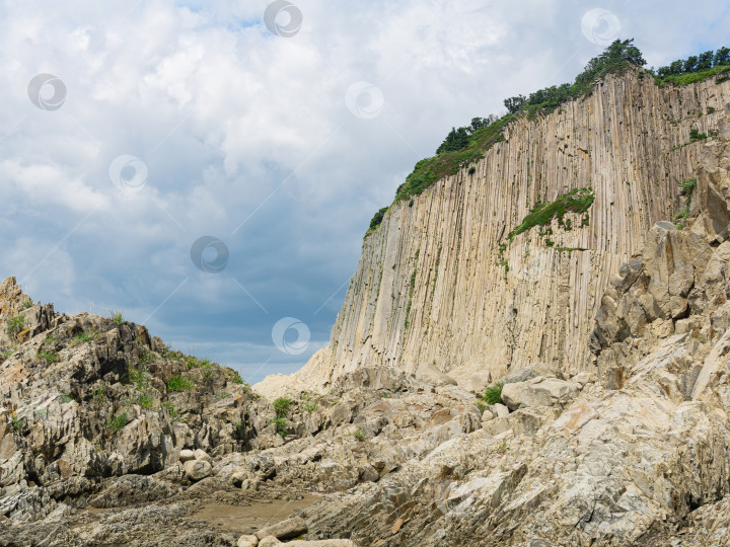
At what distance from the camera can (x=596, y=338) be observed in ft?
101

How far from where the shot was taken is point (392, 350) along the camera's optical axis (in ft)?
157

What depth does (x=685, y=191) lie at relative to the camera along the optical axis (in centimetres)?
3377

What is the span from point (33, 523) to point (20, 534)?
118 centimetres

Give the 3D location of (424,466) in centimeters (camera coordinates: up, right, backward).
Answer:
(-484, 148, -1521)

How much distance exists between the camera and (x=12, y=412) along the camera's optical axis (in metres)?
19.9

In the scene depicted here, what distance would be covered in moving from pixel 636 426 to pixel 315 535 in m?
6.99

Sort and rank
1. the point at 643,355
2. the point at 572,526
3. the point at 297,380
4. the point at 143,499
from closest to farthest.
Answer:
the point at 572,526
the point at 143,499
the point at 643,355
the point at 297,380

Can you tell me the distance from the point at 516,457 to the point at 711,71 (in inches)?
1689

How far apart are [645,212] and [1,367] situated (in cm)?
3856

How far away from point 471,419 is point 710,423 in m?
13.6

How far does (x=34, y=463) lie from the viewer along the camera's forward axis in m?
18.2

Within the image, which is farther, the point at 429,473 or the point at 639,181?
the point at 639,181

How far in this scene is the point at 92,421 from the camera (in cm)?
2131

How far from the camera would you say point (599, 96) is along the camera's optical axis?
45.7m

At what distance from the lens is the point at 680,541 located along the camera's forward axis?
8.92m

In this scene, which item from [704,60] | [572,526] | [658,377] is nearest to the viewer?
[572,526]

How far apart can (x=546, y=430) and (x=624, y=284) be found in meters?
17.1

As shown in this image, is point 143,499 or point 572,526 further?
point 143,499

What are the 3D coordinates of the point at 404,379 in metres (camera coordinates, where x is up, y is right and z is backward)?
(-6.13, 2.25, -35.07)

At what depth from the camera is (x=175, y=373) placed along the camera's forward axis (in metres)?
28.8

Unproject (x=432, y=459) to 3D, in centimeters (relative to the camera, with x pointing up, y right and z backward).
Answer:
(-479, 173, -1564)

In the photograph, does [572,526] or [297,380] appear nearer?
[572,526]
